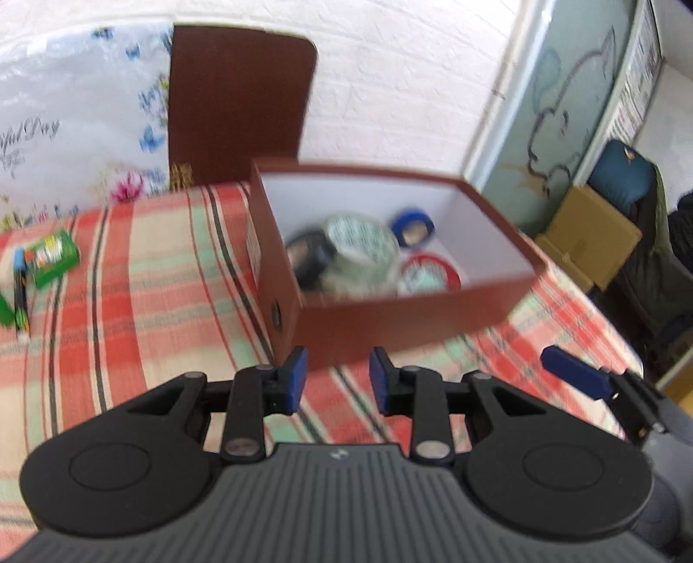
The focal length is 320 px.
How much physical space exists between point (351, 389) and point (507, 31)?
0.81 metres

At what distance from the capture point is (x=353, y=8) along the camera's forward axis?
36.7cm

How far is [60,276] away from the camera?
0.25 metres

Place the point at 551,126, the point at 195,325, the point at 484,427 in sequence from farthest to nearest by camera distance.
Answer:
the point at 551,126 → the point at 195,325 → the point at 484,427

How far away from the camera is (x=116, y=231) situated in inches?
12.63

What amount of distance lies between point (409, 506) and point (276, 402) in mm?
60

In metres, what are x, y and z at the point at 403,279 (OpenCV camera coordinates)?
(0.077, 0.000, 0.365)

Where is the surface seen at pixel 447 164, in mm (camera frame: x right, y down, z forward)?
(274, -283, 731)

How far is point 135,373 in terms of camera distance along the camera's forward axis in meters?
0.22

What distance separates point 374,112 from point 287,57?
21.2cm

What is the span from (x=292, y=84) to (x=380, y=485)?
1.580 ft

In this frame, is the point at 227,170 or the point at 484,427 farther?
the point at 227,170

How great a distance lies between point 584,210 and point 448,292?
1.25 m

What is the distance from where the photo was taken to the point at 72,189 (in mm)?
319

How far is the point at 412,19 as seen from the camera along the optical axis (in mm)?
418

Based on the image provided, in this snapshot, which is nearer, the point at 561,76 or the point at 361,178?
the point at 361,178

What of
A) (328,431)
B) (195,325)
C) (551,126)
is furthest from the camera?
(551,126)

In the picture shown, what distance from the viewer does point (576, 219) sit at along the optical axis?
1.05 m

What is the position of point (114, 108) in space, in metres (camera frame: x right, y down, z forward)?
(-0.278, -0.213, 0.291)

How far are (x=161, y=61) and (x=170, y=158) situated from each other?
141 mm

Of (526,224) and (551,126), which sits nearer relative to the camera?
(551,126)

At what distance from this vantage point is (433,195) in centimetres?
40.9

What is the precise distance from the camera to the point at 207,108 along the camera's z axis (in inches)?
14.41
